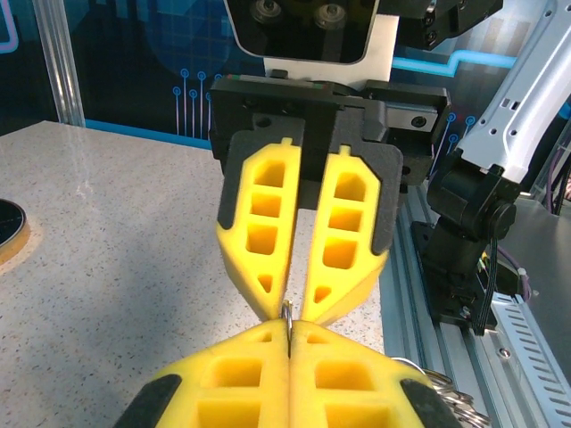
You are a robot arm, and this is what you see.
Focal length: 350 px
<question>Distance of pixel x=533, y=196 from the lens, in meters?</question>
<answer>0.68 meters</answer>
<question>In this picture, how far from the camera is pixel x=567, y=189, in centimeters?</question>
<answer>65 centimeters</answer>
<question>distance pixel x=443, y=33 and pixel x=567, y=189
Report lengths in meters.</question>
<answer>0.63 meters</answer>
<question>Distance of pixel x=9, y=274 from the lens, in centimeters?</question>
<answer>36 centimeters</answer>
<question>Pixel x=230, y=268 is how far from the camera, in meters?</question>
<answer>0.12 meters</answer>
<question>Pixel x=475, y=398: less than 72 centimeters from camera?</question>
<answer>Yes</answer>
